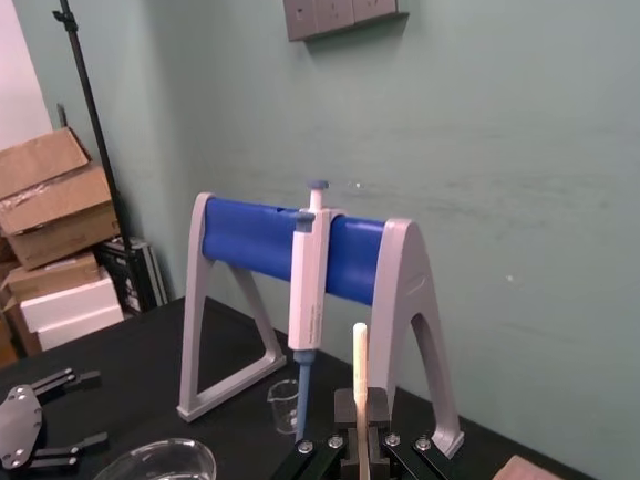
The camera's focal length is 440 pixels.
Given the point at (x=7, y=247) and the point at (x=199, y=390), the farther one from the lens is the point at (x=7, y=247).
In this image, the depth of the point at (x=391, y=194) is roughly eighty-three centimetres.
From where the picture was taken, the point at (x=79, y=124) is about two hundred seven centimetres away.
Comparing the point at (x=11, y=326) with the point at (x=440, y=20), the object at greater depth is the point at (x=11, y=326).
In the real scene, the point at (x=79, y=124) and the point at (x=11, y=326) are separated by ninety-six centimetres, point to point.
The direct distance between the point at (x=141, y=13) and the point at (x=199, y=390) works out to one hundred twenty centimetres.
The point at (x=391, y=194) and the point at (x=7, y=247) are one hundred eighty-seven centimetres apart.
